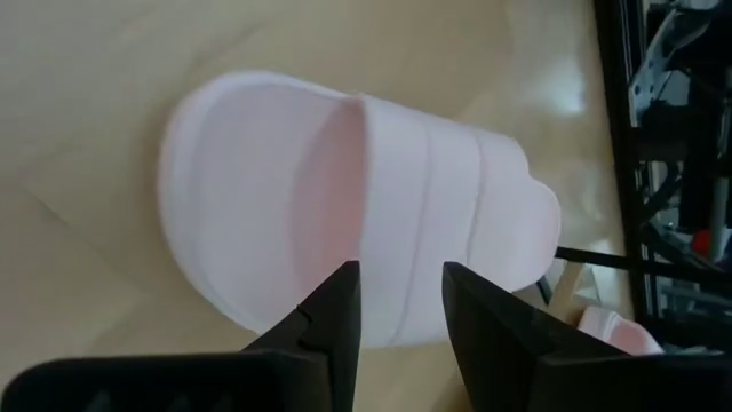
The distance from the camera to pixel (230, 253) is 12.1 cm.
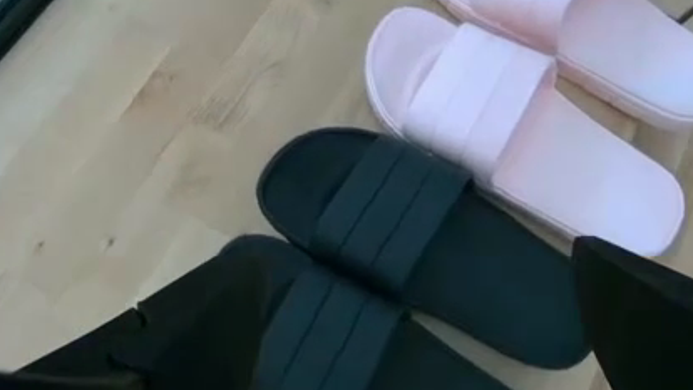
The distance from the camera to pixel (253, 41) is 45.8 cm.
